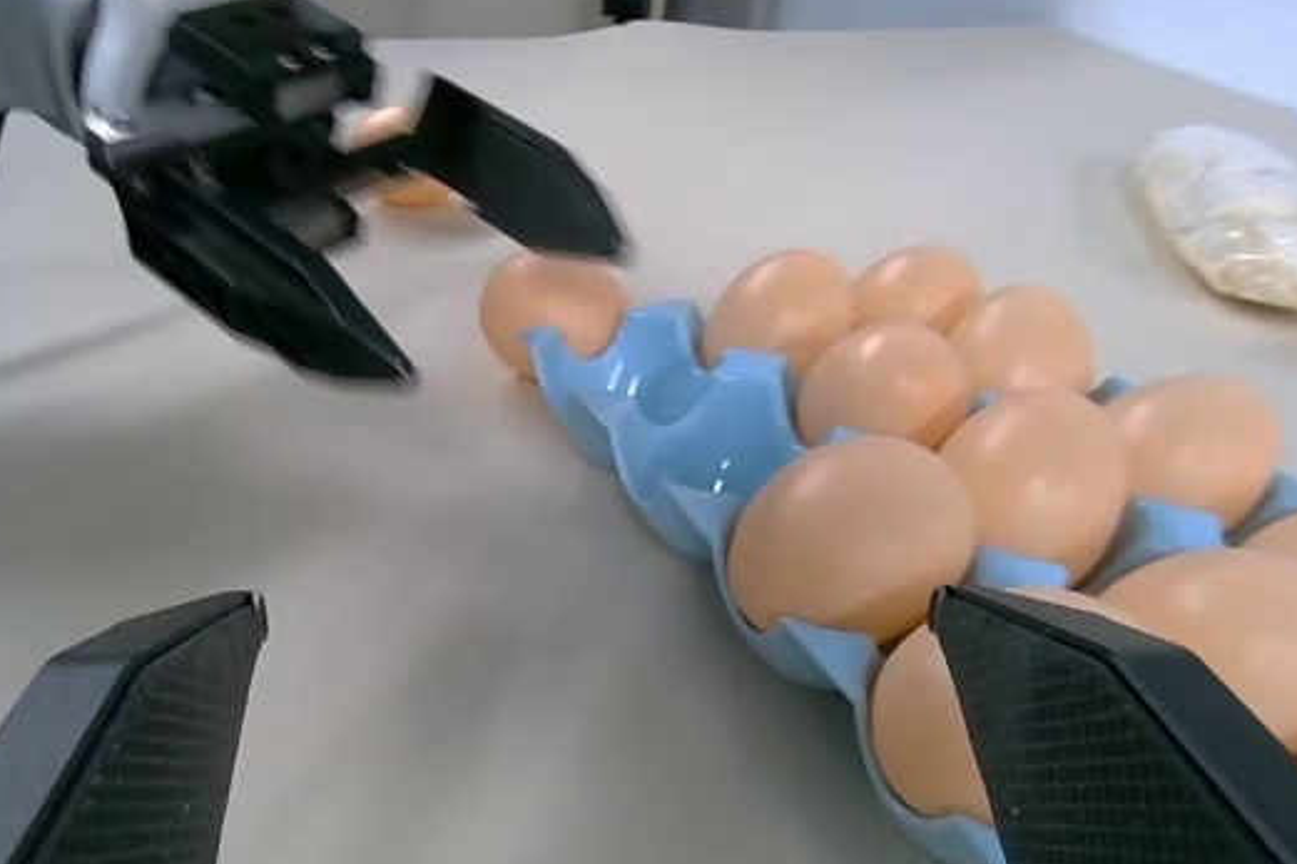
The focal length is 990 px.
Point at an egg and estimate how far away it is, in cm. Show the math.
Position in the image: (852, 534)
Edges: (738, 524), (971, 548)
Size in the image = √((971 − 738)² + (548 − 524)²) = 234 px
Physical size ≈ 4.5 cm
Distance = focal length × physical size / size in the image = 990 × 4.5 / 234 = 19.0 cm
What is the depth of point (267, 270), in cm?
20.6
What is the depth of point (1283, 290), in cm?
37.7
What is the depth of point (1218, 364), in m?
0.357
